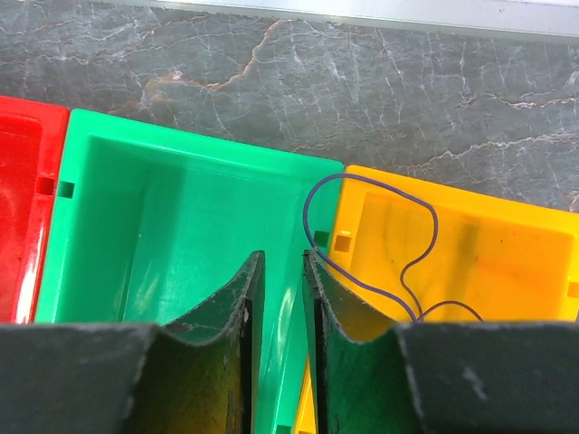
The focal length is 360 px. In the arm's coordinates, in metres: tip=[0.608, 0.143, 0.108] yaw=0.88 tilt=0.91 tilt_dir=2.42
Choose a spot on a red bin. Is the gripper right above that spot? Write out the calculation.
Red bin: at (33, 127)
Where the gripper would land: (277, 249)
Gap right in the picture: about -0.112 m
Gap up in the picture: about 0.060 m
Picture right, in the arm's axes = (cos(yaw), sin(yaw)) = (cos(0.88), sin(0.88)) = (0.637, 0.771)
Picture up, in the arm's axes = (-sin(yaw), cos(yaw)) = (-0.771, 0.637)
Move = gap right * picture right + gap up * picture up = -0.112 * (0.637, 0.771) + 0.060 * (-0.771, 0.637) = (-0.118, -0.048) m
New position = tip + move = (0.608, 0.143) + (-0.118, -0.048) = (0.490, 0.095) m
Length of the move = sqrt((-0.118)^2 + (-0.048)^2) = 0.127 m
Lined up (within 0.02 m)? 0.127 >= 0.02, so no
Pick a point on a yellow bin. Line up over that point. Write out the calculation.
Yellow bin: at (503, 258)
Where the gripper would land: (277, 249)
Gap right in the picture: about 0.132 m
Gap up in the picture: about -0.005 m
Picture right, in the arm's axes = (cos(yaw), sin(yaw)) = (cos(0.88), sin(0.88)) = (0.637, 0.771)
Picture up, in the arm's axes = (-sin(yaw), cos(yaw)) = (-0.771, 0.637)
Move = gap right * picture right + gap up * picture up = 0.132 * (0.637, 0.771) + (-0.005) * (-0.771, 0.637) = (0.088, 0.099) m
New position = tip + move = (0.608, 0.143) + (0.088, 0.099) = (0.696, 0.242) m
Length of the move = sqrt(0.088^2 + 0.099^2) = 0.132 m
Lined up already (within 0.02 m)? 0.132 >= 0.02, so no
